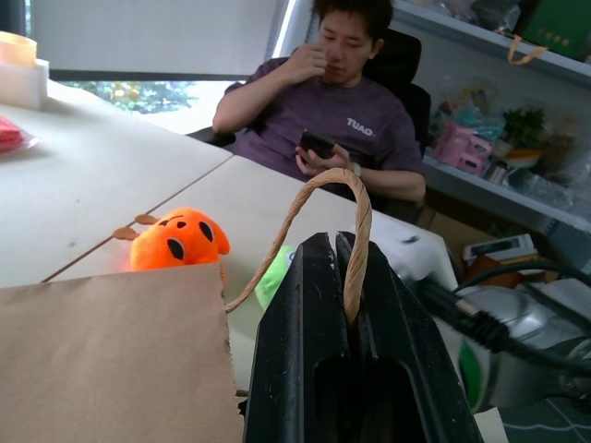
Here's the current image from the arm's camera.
Say the depth of the orange toy located at (180, 238). Somewhere near 31.5cm.
Say the depth of the handle located at (361, 235). Somewhere near 7.3cm.
Say the depth of the spot at (379, 109). Somewhere near 100.0cm.
Say the depth of the spot at (158, 244). Somewhere near 30.4cm.
Say the depth of the spot at (178, 232). Somewhere near 31.7cm.
Say the depth of the spot at (40, 251). Somewhere near 30.6cm.
How far does the camera sit from the spot at (335, 17)? The spot at (335, 17) sits about 84.6cm away.
What's the depth of the spot at (191, 253) in this frame? I'd say 31.7cm.
